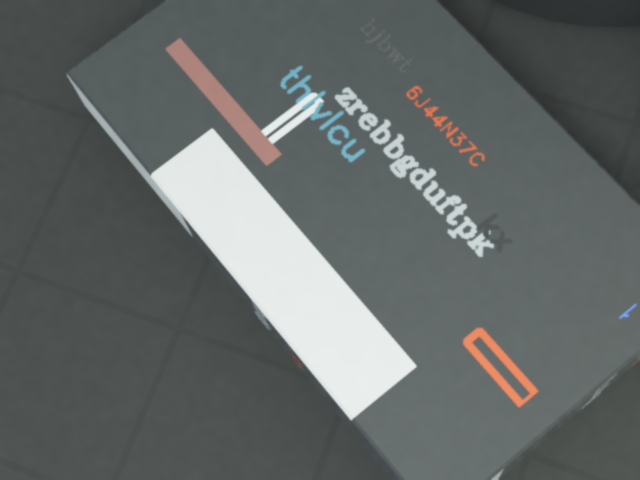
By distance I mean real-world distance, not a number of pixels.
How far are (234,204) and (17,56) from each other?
0.305 ft

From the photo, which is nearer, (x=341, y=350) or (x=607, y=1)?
(x=341, y=350)

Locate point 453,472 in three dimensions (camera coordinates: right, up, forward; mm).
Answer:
(32, -55, 283)

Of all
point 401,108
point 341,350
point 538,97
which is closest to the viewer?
point 341,350

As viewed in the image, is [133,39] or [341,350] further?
[133,39]

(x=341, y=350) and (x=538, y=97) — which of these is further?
(x=538, y=97)

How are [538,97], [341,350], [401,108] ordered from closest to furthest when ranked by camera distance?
[341,350] → [401,108] → [538,97]

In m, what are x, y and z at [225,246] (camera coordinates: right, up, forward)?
(-0.024, -0.002, 0.306)

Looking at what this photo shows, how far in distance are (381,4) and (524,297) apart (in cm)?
9.1

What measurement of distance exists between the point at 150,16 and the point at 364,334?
4.27 inches

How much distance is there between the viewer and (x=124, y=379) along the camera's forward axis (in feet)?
1.049

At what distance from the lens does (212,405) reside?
12.43 inches

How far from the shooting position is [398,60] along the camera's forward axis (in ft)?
1.049

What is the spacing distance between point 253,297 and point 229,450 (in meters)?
0.042

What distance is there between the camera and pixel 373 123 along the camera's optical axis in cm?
31.4

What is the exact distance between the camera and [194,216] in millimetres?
309

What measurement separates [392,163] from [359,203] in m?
0.014

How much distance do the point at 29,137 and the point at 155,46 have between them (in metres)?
0.049

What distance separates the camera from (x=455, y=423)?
287 mm

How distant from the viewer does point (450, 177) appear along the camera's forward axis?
308 mm

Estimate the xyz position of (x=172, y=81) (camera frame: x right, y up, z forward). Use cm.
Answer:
(-4.0, 4.3, 32.2)

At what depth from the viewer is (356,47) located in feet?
1.056

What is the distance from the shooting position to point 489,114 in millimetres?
313
